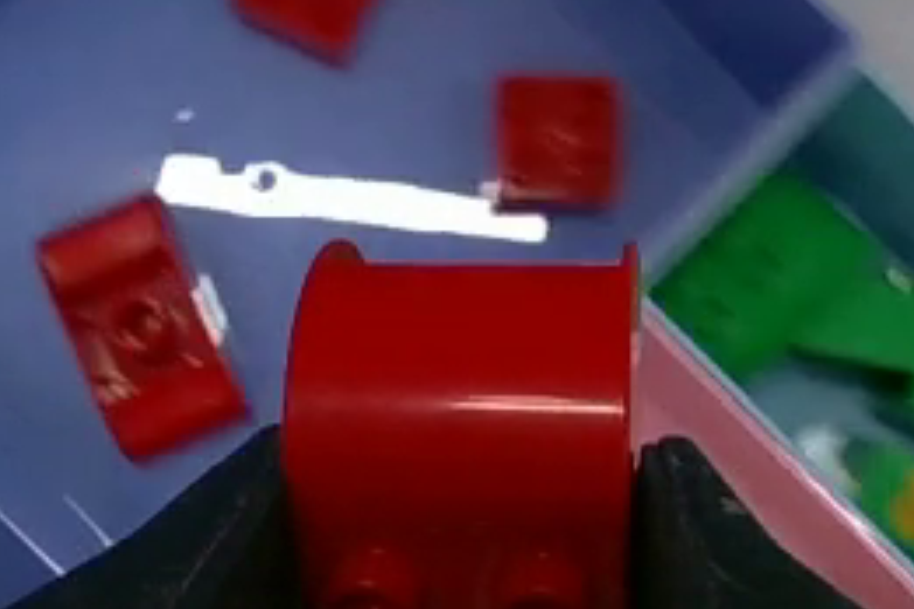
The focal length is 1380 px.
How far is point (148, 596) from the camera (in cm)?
9.7
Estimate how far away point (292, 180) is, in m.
0.357
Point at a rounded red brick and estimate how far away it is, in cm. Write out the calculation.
Pixel: (457, 393)
Edge pixels: (291, 508), (627, 510)
Apparent size = √((627 - 291)² + (510 - 508)²) = 336 px
True size ≈ 3.1 cm
Distance = focal length × true size / apparent size = 1380 × 3.1 / 336 = 12.7 cm
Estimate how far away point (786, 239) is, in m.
0.323
